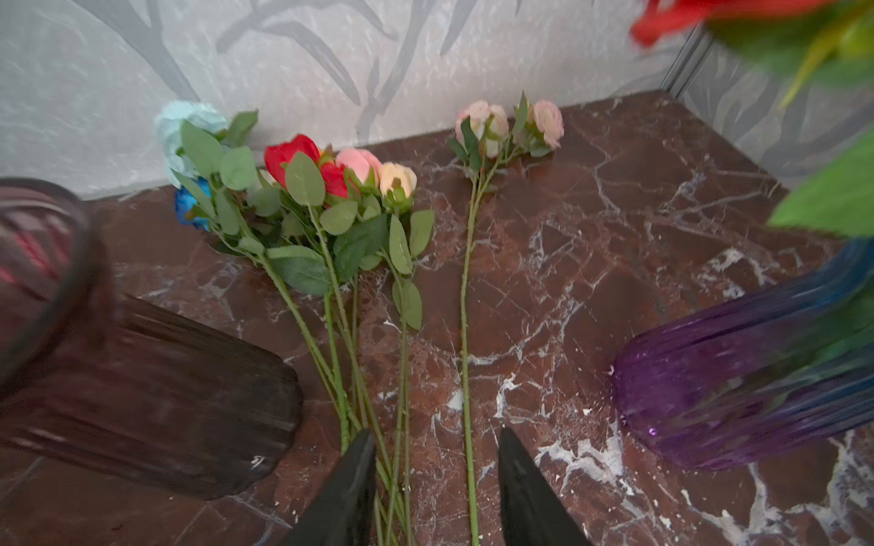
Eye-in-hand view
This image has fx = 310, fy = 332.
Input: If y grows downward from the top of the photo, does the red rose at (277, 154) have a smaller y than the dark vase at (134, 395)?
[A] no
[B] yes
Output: B
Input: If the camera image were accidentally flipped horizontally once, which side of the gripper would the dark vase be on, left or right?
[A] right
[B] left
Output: A
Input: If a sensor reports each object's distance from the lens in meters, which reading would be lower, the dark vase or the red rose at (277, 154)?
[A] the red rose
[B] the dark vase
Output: B
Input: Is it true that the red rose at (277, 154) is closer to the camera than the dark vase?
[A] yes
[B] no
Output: B
